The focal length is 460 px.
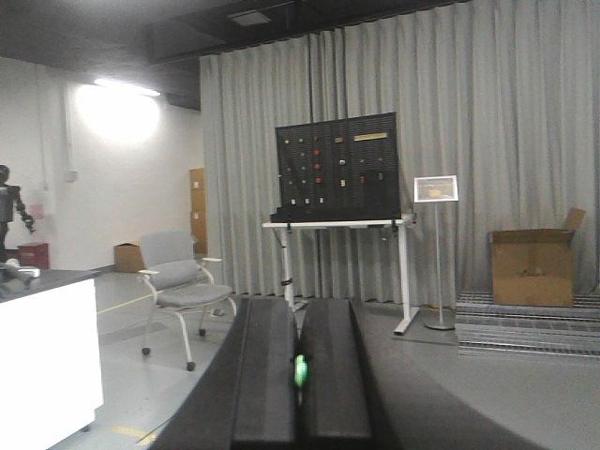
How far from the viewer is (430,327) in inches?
127.07

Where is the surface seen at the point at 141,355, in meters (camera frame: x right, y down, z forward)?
(-1.046, 0.956, 3.078)

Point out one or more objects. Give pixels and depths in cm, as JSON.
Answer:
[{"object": "green spoon", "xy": [301, 371], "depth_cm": 8.8}]

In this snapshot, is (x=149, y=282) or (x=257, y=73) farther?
(x=257, y=73)

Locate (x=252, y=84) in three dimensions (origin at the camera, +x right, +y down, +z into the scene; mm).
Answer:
(-432, -1176, 4288)

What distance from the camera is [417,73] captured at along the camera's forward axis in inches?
142.78

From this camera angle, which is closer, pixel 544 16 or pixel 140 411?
pixel 140 411

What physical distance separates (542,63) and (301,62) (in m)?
1.880

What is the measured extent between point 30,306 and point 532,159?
3240 mm

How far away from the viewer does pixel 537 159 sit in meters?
3.360

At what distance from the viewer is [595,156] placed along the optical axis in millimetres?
3166

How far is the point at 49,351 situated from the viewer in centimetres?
199.9

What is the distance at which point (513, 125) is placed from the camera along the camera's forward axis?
3.403m

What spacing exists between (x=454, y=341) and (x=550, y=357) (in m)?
0.542

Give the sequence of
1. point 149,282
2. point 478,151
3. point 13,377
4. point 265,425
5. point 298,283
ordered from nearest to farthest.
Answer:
point 265,425 < point 13,377 < point 149,282 < point 478,151 < point 298,283

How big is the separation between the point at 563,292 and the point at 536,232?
0.393m

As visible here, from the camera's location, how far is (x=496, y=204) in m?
3.508

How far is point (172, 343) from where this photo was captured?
3262 millimetres
